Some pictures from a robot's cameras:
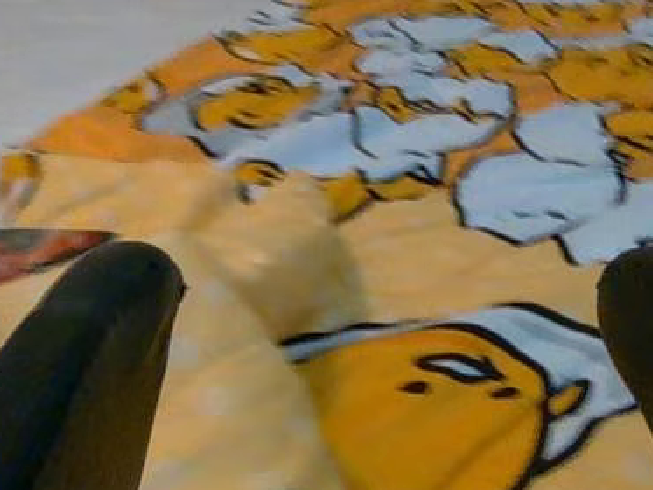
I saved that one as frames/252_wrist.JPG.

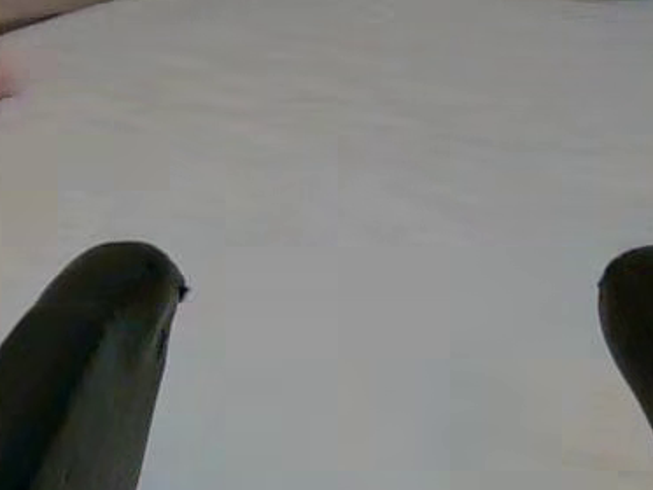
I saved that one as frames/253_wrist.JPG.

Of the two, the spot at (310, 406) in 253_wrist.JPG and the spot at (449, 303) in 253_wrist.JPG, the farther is the spot at (449, 303) in 253_wrist.JPG.
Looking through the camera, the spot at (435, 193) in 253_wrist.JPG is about 53.3 cm away.
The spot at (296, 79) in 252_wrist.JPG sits 69.7 cm from the camera.
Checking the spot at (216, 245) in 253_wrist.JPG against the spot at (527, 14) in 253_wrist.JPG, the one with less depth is the spot at (216, 245) in 253_wrist.JPG.
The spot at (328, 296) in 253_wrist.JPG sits 42.3 cm from the camera.
